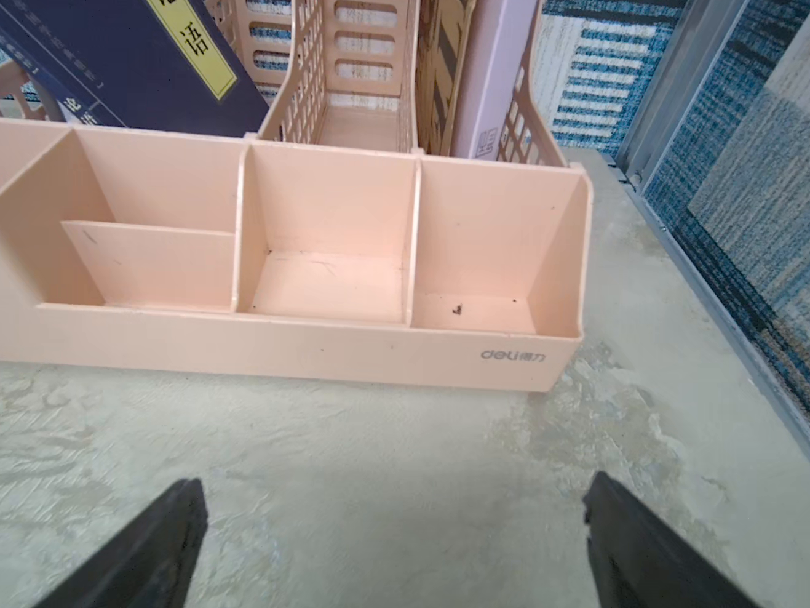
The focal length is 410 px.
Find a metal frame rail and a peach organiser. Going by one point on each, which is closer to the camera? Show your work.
Metal frame rail: pixel (706, 38), depth ≈ 38.2 cm
Peach organiser: pixel (197, 351), depth ≈ 19.7 cm
Comparison: 19.7 < 38.2
Closer: peach organiser
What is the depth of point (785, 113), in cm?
31.3
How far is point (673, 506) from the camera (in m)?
0.19
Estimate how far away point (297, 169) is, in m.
0.20
